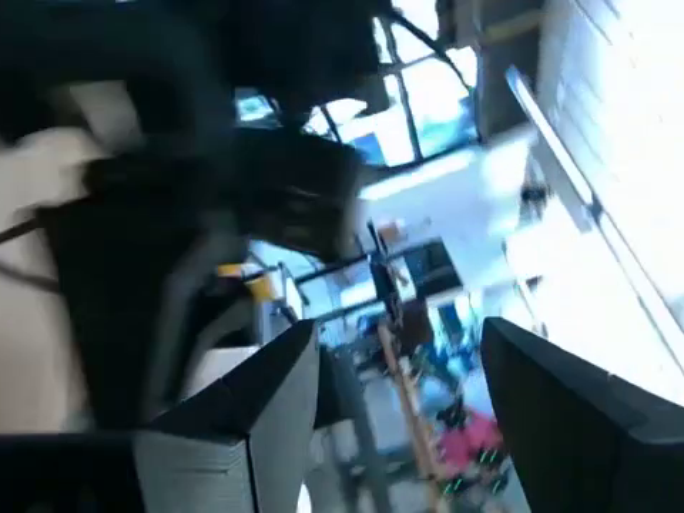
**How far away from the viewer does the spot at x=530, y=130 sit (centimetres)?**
448.2 cm.

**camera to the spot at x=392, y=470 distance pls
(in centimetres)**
316.8 cm.

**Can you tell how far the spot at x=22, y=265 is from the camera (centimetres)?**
43.3 cm.

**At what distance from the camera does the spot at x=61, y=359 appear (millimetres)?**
439 mm.

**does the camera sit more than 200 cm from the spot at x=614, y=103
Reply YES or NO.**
YES.

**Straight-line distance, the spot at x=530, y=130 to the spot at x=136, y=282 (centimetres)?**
490.7 cm.

